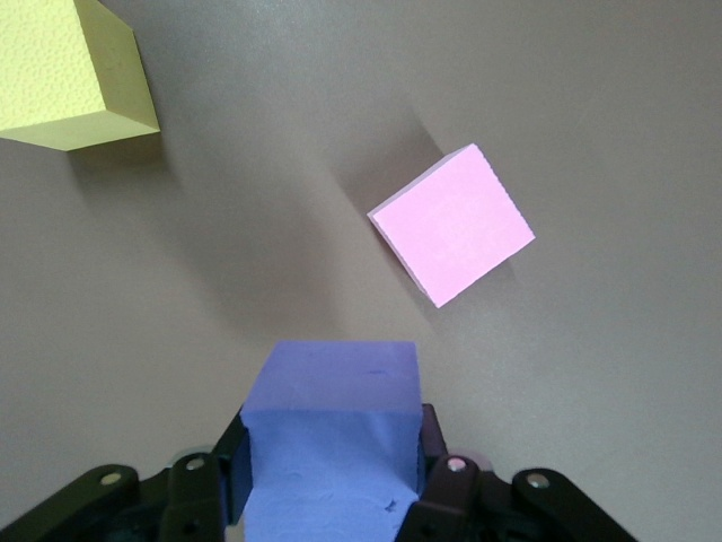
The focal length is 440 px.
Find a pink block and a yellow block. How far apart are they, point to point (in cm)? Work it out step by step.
Pink block: at (452, 225), depth ≈ 22.4 cm
Yellow block: at (73, 87), depth ≈ 20.5 cm
Gap across the image ≈ 19.4 cm
Depth gap = 22.4 − 20.5 = 1.9 cm
Total distance = √(gap across the image² + depth gap²) = √(19.4² + 1.9²) = 19.5 cm
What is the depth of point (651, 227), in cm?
28.8
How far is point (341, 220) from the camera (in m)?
0.28
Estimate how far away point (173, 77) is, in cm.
26.3
